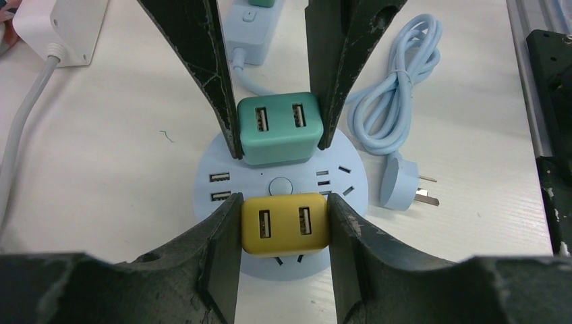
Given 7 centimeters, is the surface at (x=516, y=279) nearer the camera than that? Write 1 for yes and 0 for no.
1

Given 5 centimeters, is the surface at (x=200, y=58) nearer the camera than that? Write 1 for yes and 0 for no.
0

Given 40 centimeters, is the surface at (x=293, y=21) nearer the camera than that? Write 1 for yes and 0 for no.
1

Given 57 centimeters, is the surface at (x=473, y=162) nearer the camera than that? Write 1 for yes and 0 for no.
1

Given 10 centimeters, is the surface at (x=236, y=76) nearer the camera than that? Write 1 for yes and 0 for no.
0

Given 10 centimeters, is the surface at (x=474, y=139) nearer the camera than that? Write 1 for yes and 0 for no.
0

